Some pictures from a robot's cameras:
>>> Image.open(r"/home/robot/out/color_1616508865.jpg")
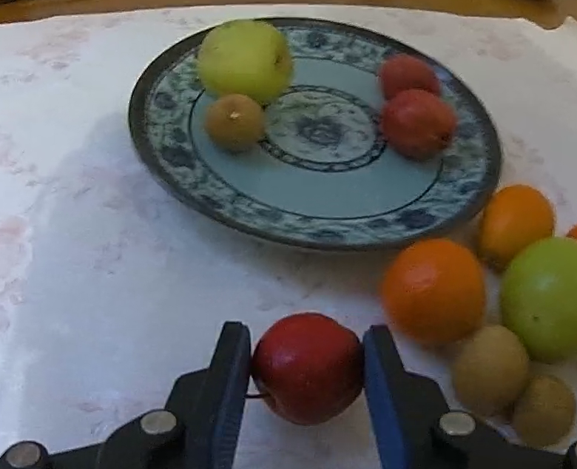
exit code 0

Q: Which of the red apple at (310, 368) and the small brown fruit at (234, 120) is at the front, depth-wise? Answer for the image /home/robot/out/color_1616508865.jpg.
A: red apple
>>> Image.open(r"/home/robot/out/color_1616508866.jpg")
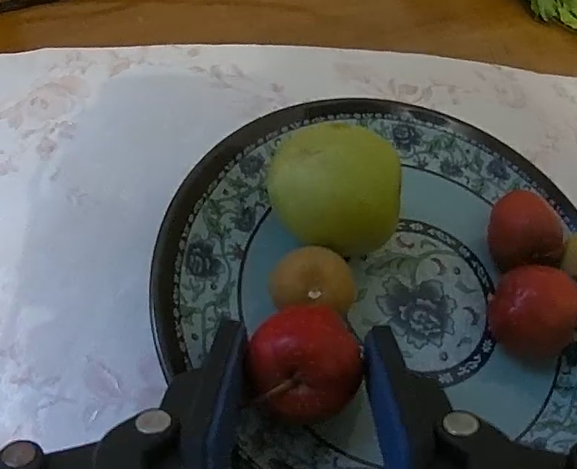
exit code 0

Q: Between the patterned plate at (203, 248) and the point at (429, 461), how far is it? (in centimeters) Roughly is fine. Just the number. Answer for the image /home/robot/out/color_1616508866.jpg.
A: 10
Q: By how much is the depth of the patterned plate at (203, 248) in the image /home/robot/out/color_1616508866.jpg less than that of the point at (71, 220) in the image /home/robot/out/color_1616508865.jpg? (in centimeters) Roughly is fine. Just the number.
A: 2
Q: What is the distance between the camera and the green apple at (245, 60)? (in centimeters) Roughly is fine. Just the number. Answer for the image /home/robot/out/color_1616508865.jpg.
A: 19
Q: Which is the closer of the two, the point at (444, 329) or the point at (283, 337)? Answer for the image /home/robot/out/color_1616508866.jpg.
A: point at (283, 337)
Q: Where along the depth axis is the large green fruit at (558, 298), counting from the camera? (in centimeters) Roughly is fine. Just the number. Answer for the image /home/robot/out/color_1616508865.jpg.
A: 12
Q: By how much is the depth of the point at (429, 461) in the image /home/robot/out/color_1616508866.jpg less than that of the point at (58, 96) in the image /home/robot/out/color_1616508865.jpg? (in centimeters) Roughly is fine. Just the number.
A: 15
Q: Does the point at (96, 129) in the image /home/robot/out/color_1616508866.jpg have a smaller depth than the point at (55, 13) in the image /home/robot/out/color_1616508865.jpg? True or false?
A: true
